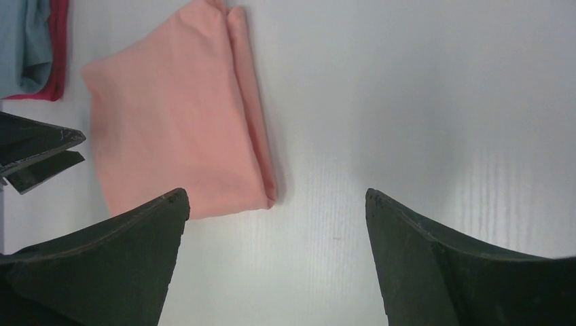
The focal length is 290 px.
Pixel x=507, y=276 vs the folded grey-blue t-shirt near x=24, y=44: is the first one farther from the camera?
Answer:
No.
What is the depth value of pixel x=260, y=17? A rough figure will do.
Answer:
29 cm.
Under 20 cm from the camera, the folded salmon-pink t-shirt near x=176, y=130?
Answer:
No.
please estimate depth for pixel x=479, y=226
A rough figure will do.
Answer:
21 cm.
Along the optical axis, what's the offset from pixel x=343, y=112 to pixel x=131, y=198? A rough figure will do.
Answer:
10 cm.
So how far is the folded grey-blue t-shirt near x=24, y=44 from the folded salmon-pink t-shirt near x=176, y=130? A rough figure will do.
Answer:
31 cm.
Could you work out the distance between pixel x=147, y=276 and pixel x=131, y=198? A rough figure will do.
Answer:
29 cm.
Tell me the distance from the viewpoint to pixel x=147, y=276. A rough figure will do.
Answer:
11 cm.
